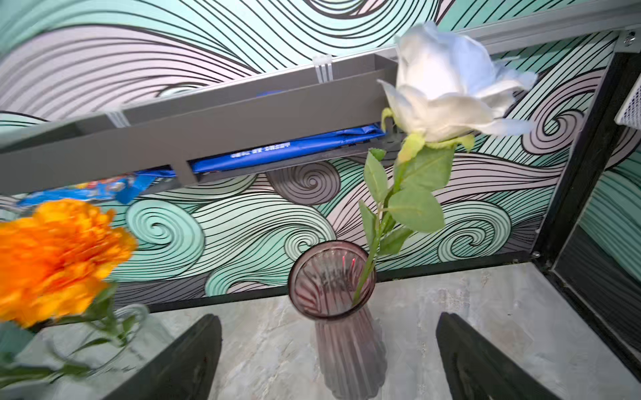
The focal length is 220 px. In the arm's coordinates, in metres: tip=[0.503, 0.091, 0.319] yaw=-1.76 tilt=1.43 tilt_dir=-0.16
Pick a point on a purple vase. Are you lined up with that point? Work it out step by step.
Purple vase: at (326, 271)
Going straight down, the gripper lands: below the picture
Offset right in the picture ≈ -0.029 m
Offset up in the picture ≈ 0.137 m
Picture right, in the arm's axes = (cos(yaw), sin(yaw)) = (cos(-1.76), sin(-1.76)) = (-0.188, -0.982)
Picture up, in the arm's axes = (-sin(yaw), cos(yaw)) = (0.982, -0.188)
Move = offset right × picture right + offset up × picture up = -0.029 × (-0.188, -0.982) + 0.137 × (0.982, -0.188) = (0.140, 0.003) m
Target = tip + move = (0.503, 0.091) + (0.140, 0.003) = (0.643, 0.094) m
Distance to move = √(0.140² + 0.003²) = 0.140 m
Lined up (within 0.02 m)? 0.140 ≥ 0.02, so no
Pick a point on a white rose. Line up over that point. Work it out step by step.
White rose: at (450, 96)
Going straight down, the gripper lands: below the picture
Offset right in the picture ≈ 0.076 m
Offset up in the picture ≈ 0.075 m
Picture right, in the arm's axes = (cos(yaw), sin(yaw)) = (cos(-1.76), sin(-1.76)) = (-0.188, -0.982)
Picture up, in the arm's axes = (-sin(yaw), cos(yaw)) = (0.982, -0.188)
Move = offset right × picture right + offset up × picture up = 0.076 × (-0.188, -0.982) + 0.075 × (0.982, -0.188) = (0.059, -0.089) m
Target = tip + move = (0.503, 0.091) + (0.059, -0.089) = (0.562, 0.002) m
Distance to move = √(0.059² + (-0.089)²) = 0.107 m
Lined up already (within 0.02 m)? 0.107 ≥ 0.02, so no
